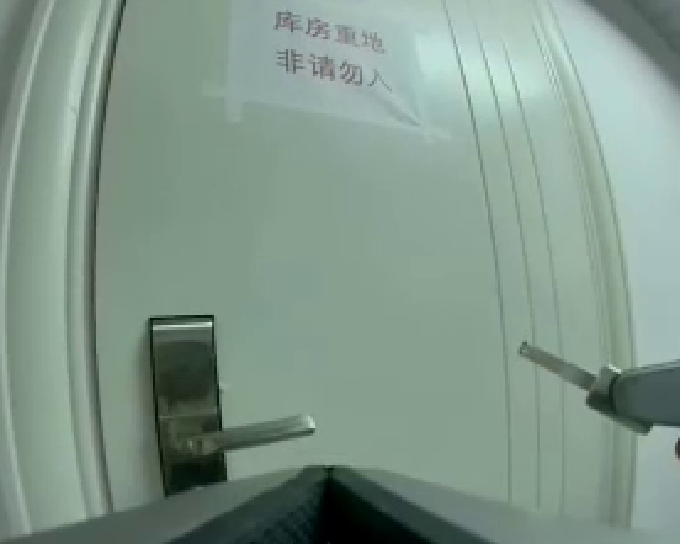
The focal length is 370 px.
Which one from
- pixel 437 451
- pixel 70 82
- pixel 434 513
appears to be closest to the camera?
pixel 434 513

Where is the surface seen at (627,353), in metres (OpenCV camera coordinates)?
(0.620, 0.168, 0.677)

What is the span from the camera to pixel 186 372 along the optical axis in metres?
0.357

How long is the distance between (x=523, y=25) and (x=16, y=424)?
1170 mm

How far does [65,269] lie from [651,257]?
1183 millimetres

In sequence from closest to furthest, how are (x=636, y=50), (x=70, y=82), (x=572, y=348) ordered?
1. (x=70, y=82)
2. (x=572, y=348)
3. (x=636, y=50)

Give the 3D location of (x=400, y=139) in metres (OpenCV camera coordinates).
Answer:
(0.089, -0.198, 0.535)

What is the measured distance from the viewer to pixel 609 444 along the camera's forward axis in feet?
2.098

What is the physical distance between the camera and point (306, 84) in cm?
48.7

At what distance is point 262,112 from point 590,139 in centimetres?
75.9

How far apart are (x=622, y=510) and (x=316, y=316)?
0.839m

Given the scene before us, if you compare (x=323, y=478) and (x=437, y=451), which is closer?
(x=323, y=478)

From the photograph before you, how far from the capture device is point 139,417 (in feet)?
1.104

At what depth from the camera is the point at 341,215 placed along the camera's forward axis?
47.3 cm

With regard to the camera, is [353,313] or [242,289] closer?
[242,289]

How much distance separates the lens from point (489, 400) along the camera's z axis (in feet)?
1.712

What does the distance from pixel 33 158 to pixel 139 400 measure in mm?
282

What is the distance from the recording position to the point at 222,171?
0.421m

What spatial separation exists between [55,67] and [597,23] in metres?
1.526

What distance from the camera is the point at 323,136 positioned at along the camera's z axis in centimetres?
48.3

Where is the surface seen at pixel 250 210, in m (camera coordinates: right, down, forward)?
(-0.105, -0.073, 0.425)

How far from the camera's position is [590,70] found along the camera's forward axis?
868mm
